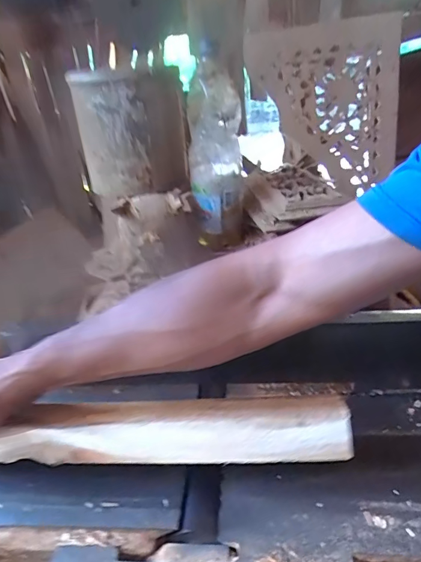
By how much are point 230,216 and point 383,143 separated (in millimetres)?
629

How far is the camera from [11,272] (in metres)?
1.371

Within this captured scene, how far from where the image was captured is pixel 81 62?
1290mm

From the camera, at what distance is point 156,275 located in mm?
738

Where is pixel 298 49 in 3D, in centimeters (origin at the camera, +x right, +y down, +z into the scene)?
(23.4, -61.4, 104.9)

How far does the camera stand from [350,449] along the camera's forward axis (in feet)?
1.148

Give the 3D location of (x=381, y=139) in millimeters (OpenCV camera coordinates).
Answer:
(463, -384, 1073)

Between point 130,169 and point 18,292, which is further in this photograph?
point 18,292

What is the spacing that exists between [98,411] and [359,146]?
3.253ft

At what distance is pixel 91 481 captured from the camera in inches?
15.63

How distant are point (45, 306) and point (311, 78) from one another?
1.157m

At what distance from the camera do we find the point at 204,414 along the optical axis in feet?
1.261

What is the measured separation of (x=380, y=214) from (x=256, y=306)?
11.9 cm

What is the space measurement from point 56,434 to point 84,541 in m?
0.096

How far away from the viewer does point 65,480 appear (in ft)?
1.315

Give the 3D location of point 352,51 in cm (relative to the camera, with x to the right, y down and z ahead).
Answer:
(36.7, -59.2, 102.0)

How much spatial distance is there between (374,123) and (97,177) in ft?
2.555

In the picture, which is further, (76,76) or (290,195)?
(290,195)

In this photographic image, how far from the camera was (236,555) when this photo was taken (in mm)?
333

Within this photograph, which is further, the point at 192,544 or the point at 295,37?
the point at 295,37

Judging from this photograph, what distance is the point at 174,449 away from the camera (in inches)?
14.53

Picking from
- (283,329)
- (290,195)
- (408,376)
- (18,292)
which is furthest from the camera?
(18,292)

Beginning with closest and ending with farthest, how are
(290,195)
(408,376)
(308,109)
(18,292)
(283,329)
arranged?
(283,329), (408,376), (290,195), (308,109), (18,292)
